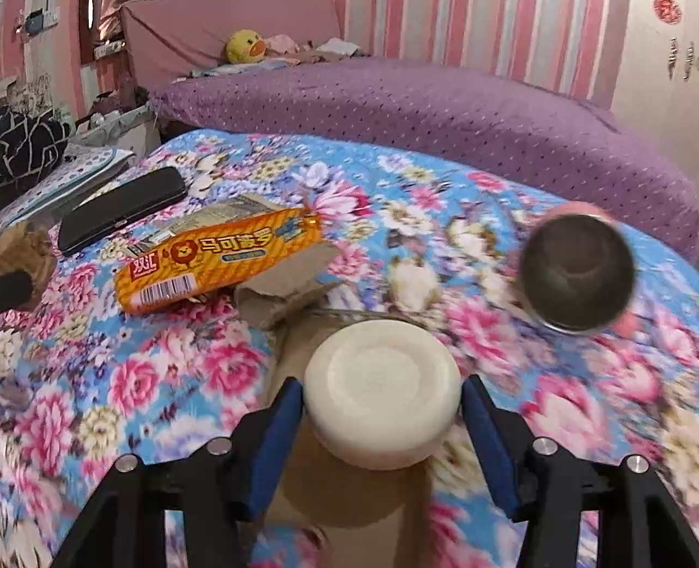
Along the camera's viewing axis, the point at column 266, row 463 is 7.7 centimeters out.
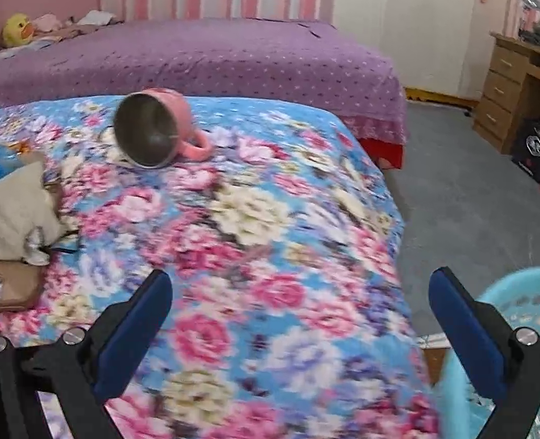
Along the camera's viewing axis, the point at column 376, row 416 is 13.0 centimeters out.
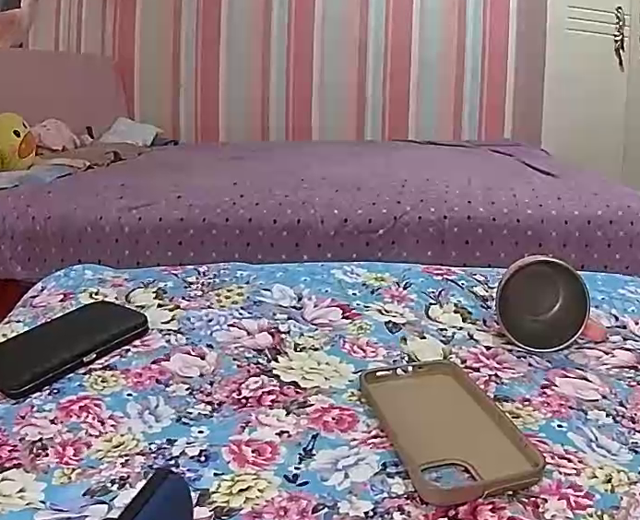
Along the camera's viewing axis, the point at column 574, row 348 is 43.7 centimeters out.
